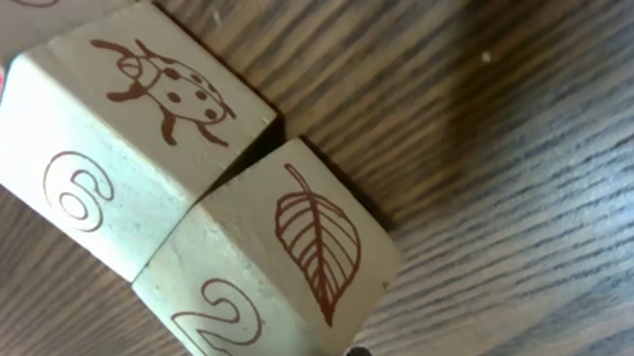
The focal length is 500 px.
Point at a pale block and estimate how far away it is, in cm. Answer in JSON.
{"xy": [263, 280], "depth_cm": 7.4}
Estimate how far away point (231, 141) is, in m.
0.082
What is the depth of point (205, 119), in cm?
8.1
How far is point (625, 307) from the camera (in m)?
0.091
